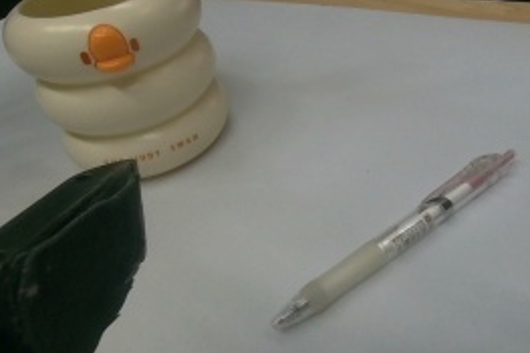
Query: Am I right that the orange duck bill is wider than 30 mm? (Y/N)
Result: N
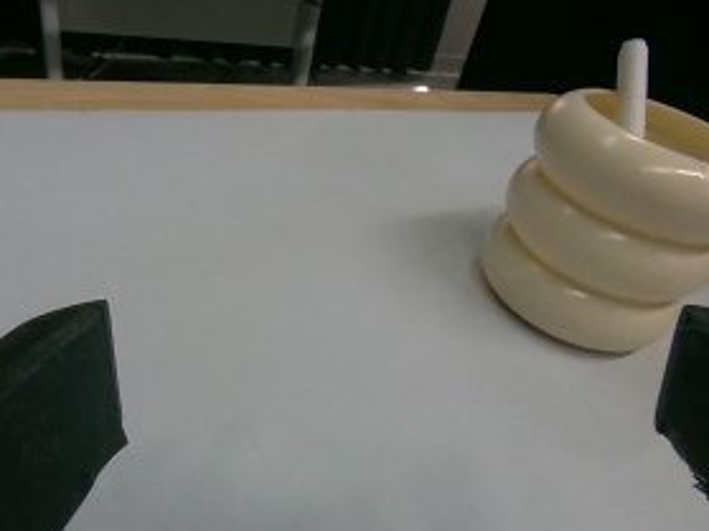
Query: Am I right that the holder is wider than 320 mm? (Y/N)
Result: N
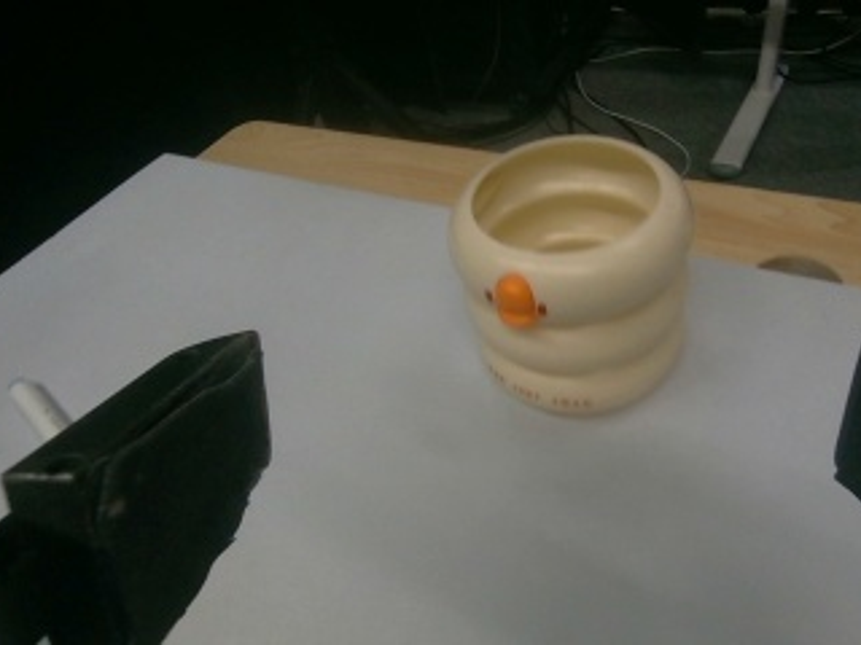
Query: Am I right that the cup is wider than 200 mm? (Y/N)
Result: N
